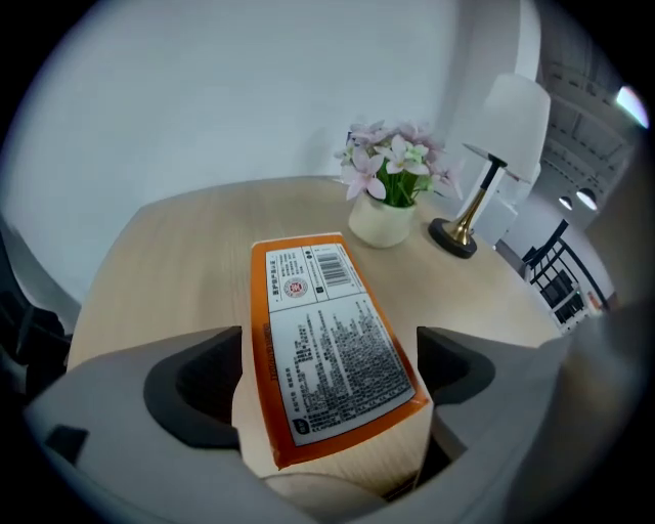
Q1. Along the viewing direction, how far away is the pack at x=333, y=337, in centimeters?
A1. 7.9cm from the camera.

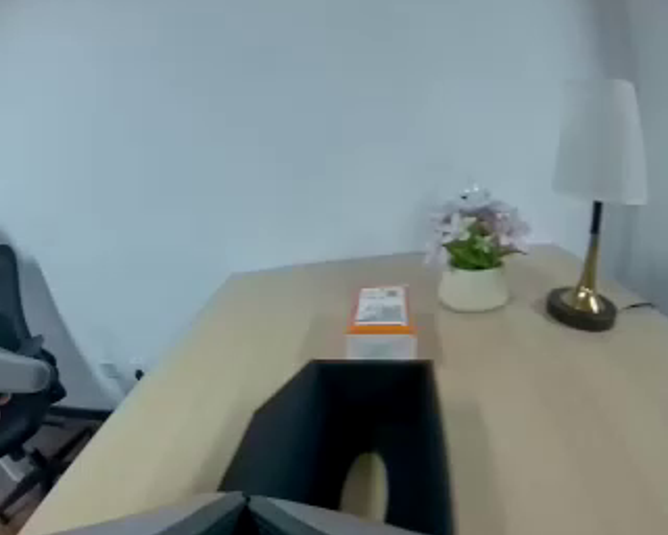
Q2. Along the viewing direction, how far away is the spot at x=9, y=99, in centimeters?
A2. 71.5cm from the camera.

